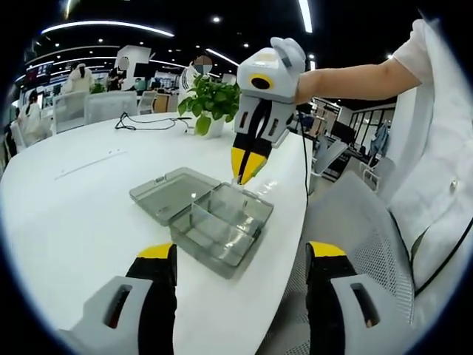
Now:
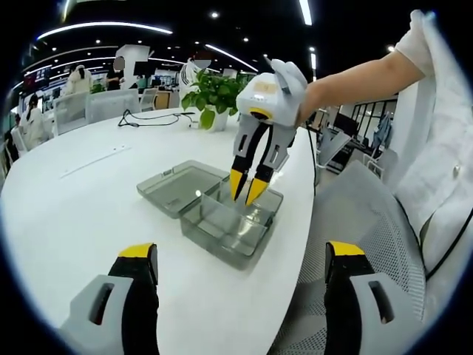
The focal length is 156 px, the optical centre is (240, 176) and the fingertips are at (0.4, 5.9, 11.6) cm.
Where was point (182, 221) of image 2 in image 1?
[171, 229]
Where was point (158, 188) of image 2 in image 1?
[150, 195]
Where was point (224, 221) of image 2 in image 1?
[213, 230]
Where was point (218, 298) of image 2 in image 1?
[204, 305]
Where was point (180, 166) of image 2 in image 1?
[173, 172]
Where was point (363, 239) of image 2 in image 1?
[353, 250]
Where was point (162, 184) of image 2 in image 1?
[155, 191]
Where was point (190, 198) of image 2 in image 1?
[180, 206]
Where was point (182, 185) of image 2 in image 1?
[173, 192]
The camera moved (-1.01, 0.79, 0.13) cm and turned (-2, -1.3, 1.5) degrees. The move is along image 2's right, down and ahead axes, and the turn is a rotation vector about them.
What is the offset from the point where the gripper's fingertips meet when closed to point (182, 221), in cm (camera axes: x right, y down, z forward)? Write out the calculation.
In image 1: (171, 229)
Lens distortion: too large to triangulate
Depth by eye: about 19.5 cm
Right of the camera: about -7.9 cm
Down from the camera: about 6.1 cm
From the fingertips = (right, down, depth) - fingertips = (-7.9, 6.1, 19.5) - (0.4, 5.9, 11.6) = (-8.3, 0.2, 7.9) cm
Between the fingers? no
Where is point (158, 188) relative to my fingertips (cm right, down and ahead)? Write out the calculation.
In image 1: (150, 195)
Lens distortion: too large to triangulate
Depth by eye: about 25.8 cm
Right of the camera: about -15.0 cm
Down from the camera: about 2.3 cm
From the fingertips = (right, down, depth) - fingertips = (-15.0, 2.3, 25.8) - (0.4, 5.9, 11.6) = (-15.4, -3.6, 14.2) cm
Between the fingers? no
